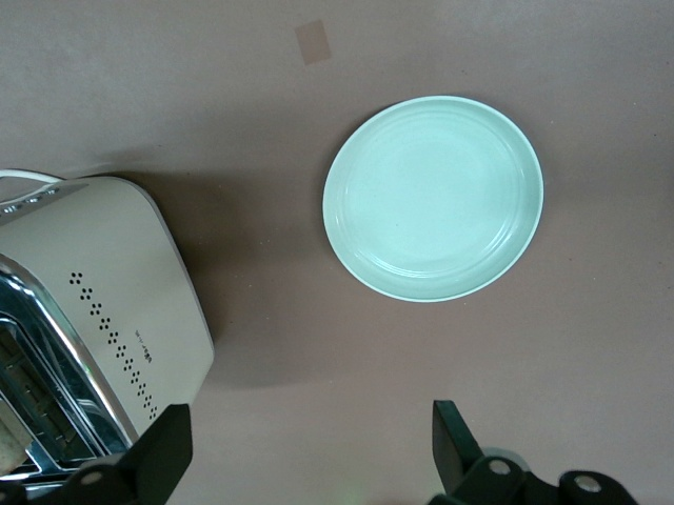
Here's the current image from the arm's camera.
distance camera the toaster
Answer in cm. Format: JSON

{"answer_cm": 29.6}

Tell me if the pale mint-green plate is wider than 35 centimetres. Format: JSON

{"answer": false}

